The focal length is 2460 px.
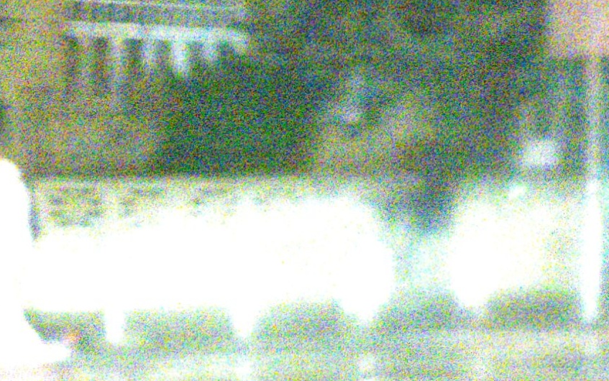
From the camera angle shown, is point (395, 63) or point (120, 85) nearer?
point (120, 85)

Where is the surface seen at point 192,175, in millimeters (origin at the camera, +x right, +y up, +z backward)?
(-1175, 161, -25708)

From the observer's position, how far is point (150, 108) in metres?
27.2

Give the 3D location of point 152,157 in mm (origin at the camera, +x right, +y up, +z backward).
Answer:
(-1680, 370, -27238)

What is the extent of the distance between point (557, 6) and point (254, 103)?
417cm

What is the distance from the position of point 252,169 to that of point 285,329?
24.1ft

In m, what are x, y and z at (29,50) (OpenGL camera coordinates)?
(-3.28, 1.65, -29.24)

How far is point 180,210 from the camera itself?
25.7 metres

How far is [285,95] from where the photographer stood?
30292 millimetres

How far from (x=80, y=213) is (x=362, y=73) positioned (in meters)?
6.77

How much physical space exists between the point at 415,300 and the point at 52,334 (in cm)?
687

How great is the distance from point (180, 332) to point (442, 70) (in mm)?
6879

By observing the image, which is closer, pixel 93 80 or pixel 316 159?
pixel 93 80

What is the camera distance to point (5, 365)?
64.7ft

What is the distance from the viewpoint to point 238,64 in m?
31.0

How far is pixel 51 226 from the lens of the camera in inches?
792

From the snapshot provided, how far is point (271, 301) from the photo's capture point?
2652 cm

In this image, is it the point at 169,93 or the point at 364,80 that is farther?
the point at 364,80

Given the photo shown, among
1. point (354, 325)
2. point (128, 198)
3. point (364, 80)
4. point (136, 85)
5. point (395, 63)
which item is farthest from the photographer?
point (364, 80)

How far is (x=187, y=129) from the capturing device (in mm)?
29840

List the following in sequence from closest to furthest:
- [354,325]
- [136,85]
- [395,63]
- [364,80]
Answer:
[354,325] < [136,85] < [395,63] < [364,80]

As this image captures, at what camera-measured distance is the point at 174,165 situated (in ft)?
98.1

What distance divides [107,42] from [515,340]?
8202 mm
